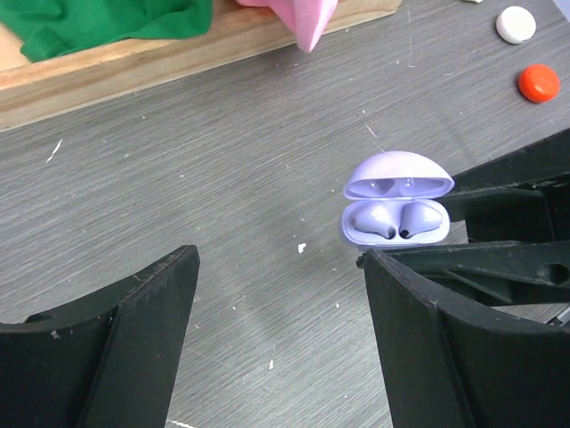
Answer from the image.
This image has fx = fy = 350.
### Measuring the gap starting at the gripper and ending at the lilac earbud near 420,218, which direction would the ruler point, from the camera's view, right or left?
right

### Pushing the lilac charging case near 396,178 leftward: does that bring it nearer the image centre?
yes

